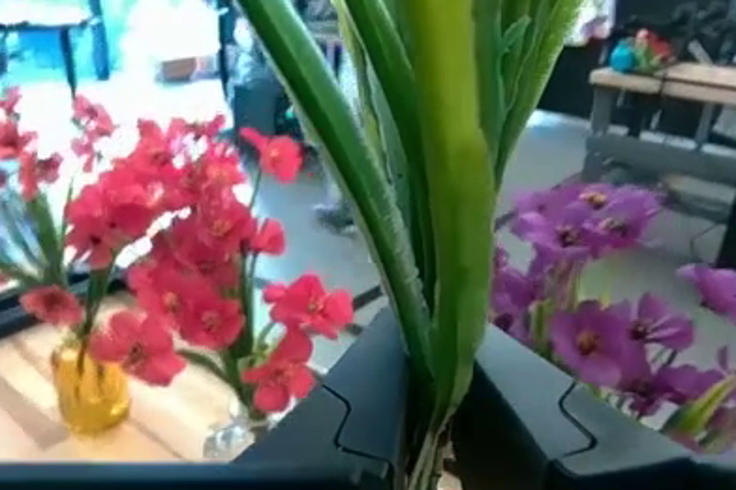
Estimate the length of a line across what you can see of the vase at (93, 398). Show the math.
Actual size ≈ 7.8 cm
Opposite edges: (85, 353), (100, 433)
Size in pixels = √((100 − 85)² + (433 − 353)²) = 81 px
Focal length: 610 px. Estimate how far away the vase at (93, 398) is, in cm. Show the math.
Distance = focal length × actual size ÷ size in pixels = 610 × 7.8 ÷ 81 = 58.7 cm
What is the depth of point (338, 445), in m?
0.06
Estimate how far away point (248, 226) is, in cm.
32.8
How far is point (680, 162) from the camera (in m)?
2.70
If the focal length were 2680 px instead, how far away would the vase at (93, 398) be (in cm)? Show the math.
Distance = focal length × actual size ÷ size in pixels = 2680 × 7.8 ÷ 81 = 258.1 cm
